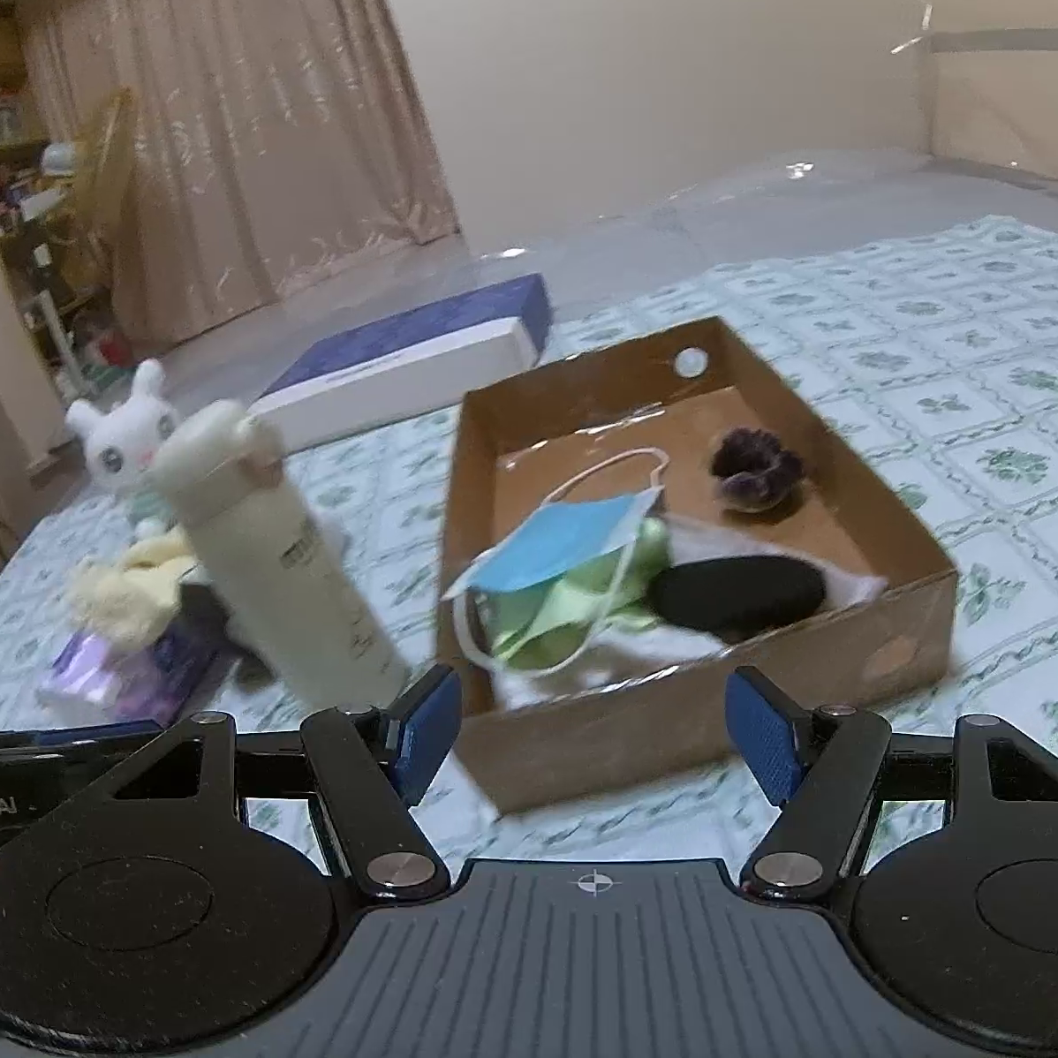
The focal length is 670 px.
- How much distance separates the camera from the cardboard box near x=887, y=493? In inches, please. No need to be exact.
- 11 inches or so.
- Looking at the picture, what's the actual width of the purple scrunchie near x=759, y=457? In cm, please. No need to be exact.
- Something like 5 centimetres.
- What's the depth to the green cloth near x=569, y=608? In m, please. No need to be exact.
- About 0.27 metres from the camera.
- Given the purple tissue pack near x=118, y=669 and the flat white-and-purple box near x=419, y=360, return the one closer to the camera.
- Going with the purple tissue pack.
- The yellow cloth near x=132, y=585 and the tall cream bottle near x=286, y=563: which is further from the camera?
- The yellow cloth lies farther out.
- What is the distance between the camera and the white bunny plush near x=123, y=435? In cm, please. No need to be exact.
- The camera is 57 centimetres from the white bunny plush near x=123, y=435.
